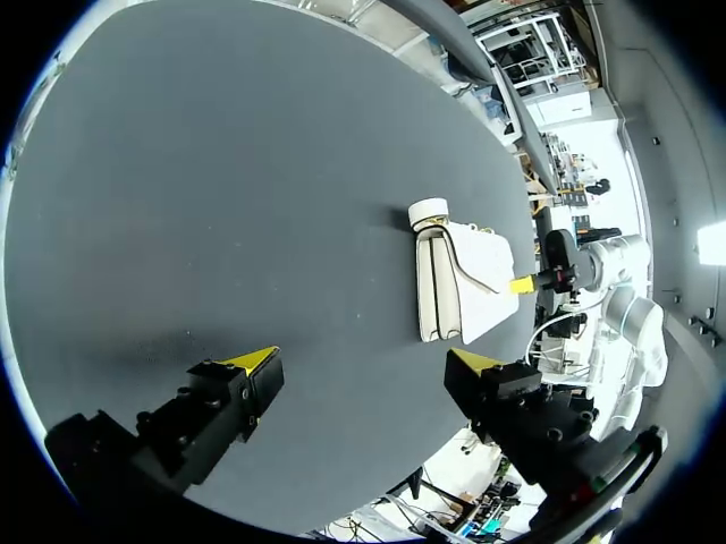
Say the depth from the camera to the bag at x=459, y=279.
24.6 centimeters

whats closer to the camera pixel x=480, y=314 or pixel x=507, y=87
Pixel x=480, y=314

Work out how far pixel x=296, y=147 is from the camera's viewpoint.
19.1 centimeters

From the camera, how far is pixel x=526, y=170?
393.3 centimeters

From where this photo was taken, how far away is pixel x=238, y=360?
8.5 centimeters

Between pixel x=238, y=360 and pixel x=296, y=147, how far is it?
18.2 centimeters

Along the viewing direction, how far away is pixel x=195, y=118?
13.2 centimeters

